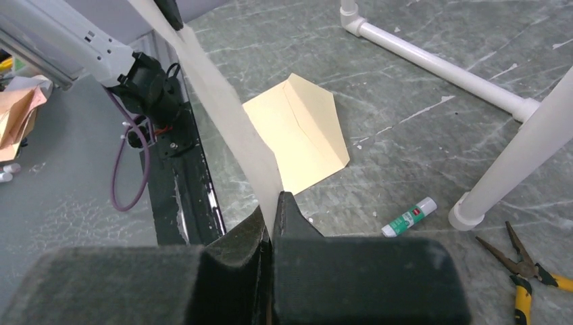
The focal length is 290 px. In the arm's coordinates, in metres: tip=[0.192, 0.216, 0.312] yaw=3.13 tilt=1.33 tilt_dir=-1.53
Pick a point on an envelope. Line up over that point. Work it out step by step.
Envelope: pixel (291, 112)
Where the gripper would land: (340, 265)
Gap right in the image: about -0.069 m
Gap up in the image: about 0.270 m
Image right, in the arm's axes = (cos(yaw), sin(yaw)) = (cos(3.13), sin(3.13)) = (-1.000, 0.012)
Image up, in the arm's axes = (-sin(yaw), cos(yaw)) = (-0.012, -1.000)
Move = gap right * image right + gap up * image up = -0.069 * (-1.000, 0.012) + 0.270 * (-0.012, -1.000) = (0.066, -0.271) m
Goal = tip + move = (0.192, 0.216) + (0.066, -0.271) = (0.258, -0.055) m
Length of the move = sqrt(0.066^2 + (-0.271)^2) = 0.279 m
Already lined up (within 0.02 m)? 0.279 >= 0.02, so no
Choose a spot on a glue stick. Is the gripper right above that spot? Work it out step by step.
Glue stick: pixel (426, 206)
Where the gripper would land: (340, 265)
Gap right in the image: about 0.126 m
Gap up in the image: about 0.071 m
Image right, in the arm's axes = (cos(yaw), sin(yaw)) = (cos(3.13), sin(3.13)) = (-1.000, 0.012)
Image up, in the arm's axes = (-sin(yaw), cos(yaw)) = (-0.012, -1.000)
Move = gap right * image right + gap up * image up = 0.126 * (-1.000, 0.012) + 0.071 * (-0.012, -1.000) = (-0.127, -0.069) m
Goal = tip + move = (0.192, 0.216) + (-0.127, -0.069) = (0.065, 0.147) m
Length of the move = sqrt((-0.127)^2 + (-0.069)^2) = 0.145 m
Lined up (within 0.02 m)? 0.145 >= 0.02, so no
